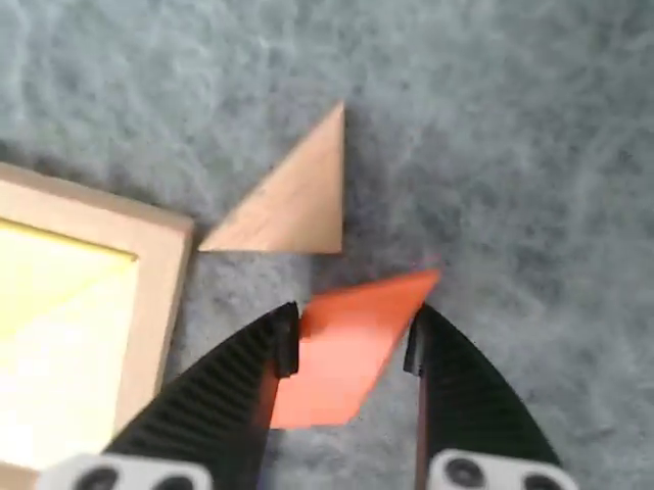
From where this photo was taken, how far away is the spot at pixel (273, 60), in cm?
~9.7 centimetres
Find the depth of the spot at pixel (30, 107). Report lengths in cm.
~10.3 centimetres
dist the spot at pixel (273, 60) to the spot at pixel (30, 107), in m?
~0.056 metres
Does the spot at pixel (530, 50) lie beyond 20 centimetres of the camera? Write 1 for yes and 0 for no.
0
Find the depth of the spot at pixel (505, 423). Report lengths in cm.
~8.3 centimetres
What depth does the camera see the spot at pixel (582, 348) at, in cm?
~12.6 centimetres
